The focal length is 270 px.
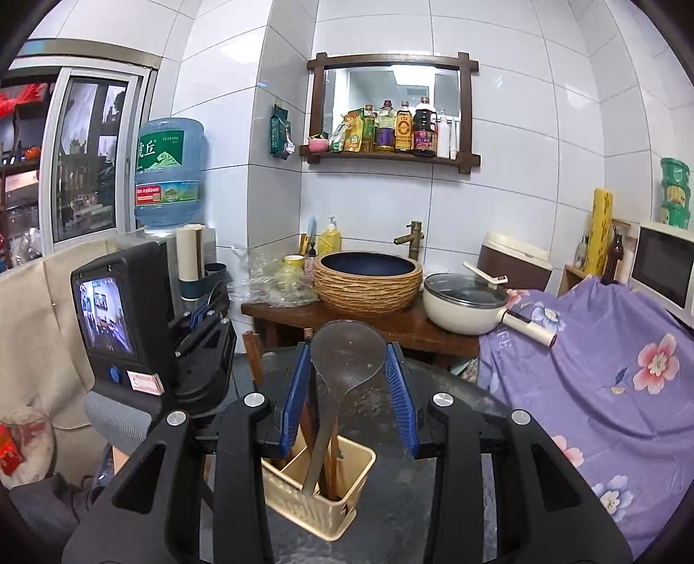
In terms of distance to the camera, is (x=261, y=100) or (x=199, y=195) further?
(x=199, y=195)

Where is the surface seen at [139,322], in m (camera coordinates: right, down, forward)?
(-0.101, 0.021, 0.100)

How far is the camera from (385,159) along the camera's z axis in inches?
41.27

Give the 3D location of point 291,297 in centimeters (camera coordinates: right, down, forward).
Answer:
(-19.1, 6.1, 90.7)

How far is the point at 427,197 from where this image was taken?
105.1 cm

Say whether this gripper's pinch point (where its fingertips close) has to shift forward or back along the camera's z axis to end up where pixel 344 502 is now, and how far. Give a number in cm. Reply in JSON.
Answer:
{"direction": "forward", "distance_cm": 3.3}

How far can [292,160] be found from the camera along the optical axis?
3.522 ft

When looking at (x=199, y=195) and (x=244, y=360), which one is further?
(x=199, y=195)

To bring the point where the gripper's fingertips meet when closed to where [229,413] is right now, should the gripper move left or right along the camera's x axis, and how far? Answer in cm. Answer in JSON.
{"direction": "left", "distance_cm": 3.8}

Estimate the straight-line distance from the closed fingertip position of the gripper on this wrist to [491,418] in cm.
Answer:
7.7

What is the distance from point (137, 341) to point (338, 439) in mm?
208

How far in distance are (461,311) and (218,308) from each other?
2.094 ft

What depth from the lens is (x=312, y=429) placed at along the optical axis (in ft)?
0.75

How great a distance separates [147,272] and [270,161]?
3.103ft

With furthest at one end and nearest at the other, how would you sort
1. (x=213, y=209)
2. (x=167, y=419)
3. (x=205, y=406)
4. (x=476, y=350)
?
(x=213, y=209) > (x=476, y=350) > (x=205, y=406) > (x=167, y=419)

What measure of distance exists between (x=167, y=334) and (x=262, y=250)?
0.89 m

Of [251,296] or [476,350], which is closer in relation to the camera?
[476,350]

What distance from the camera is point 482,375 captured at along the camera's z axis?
2.194ft

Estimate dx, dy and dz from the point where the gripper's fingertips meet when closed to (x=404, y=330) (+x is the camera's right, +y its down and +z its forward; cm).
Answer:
(17.1, 11.6, 64.2)

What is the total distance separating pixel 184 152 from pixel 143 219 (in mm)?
273

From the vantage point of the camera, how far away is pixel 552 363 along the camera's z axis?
546 millimetres

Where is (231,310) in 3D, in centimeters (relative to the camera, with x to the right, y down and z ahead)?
(-45.9, 12.3, 99.0)

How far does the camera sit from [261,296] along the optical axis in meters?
0.91

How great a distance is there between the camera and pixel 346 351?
0.13 m

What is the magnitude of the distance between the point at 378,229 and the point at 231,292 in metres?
0.66

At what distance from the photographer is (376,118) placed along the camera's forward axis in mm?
956

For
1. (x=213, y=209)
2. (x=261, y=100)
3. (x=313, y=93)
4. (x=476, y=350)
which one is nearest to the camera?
(x=476, y=350)
